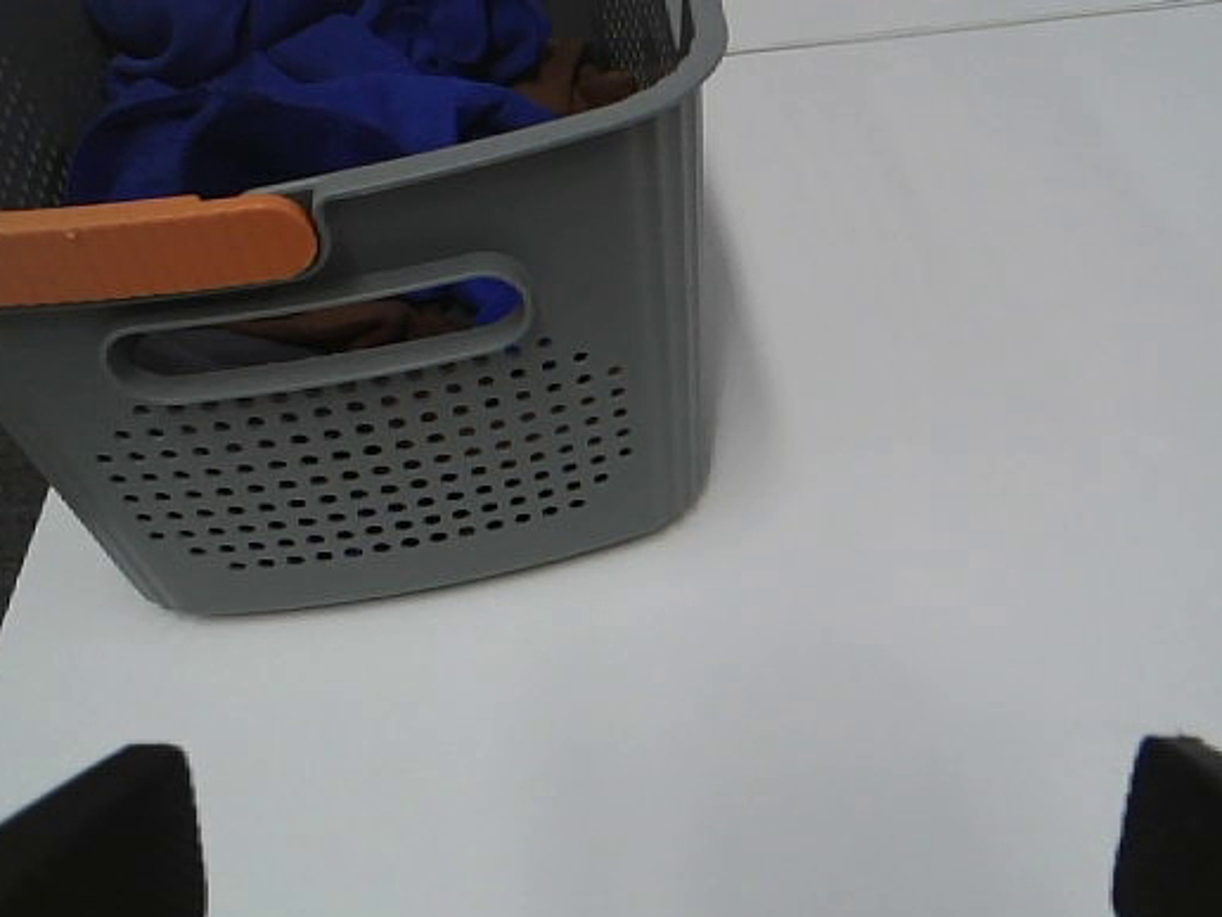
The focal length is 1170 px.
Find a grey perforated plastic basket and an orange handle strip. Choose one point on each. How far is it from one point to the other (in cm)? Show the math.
Grey perforated plastic basket: pixel (406, 453), depth ~ 38.7 cm
Orange handle strip: pixel (112, 249), depth ~ 29.8 cm
Difference across the image ~ 7.2 cm
Depth difference = 38.7 - 29.8 = 8.9 cm
Straight-line distance = sqrt(difference across the image**2 + depth difference**2) = sqrt(7.2**2 + 8.9**2) = 11.4 cm
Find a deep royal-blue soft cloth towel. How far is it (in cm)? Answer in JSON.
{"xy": [309, 81], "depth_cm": 53.6}
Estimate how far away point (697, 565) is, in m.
0.454
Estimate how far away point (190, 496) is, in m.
0.390
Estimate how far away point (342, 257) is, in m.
0.316
